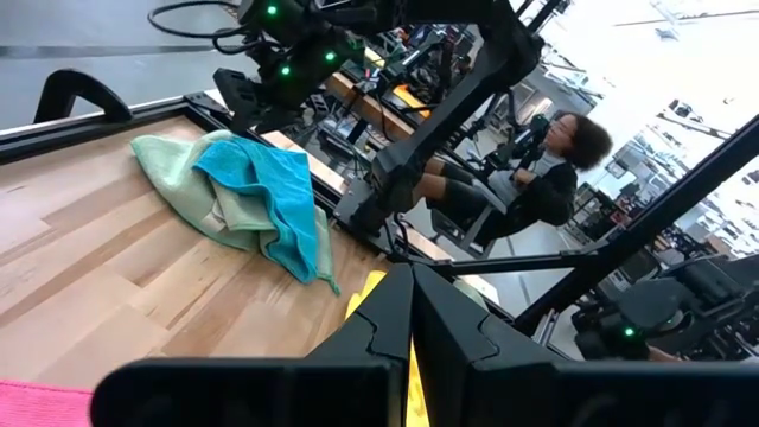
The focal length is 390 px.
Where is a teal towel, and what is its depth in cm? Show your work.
Pixel: (262, 171)
Opposite edges: (231, 137), (317, 245)
Span in the image = sqrt((317 - 231)^2 + (245 - 137)^2) = 138 px
Physical span: about 19.3 cm
Depth = focal length * physical span / span in the image = 390 * 19.3 / 138 = 54.5 cm
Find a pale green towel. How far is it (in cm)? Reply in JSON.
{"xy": [225, 214], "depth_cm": 45.9}
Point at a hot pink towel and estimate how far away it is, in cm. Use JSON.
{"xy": [36, 405], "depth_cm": 25.6}
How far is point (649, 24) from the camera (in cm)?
399.8
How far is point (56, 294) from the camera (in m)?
0.31
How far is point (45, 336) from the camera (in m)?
0.29
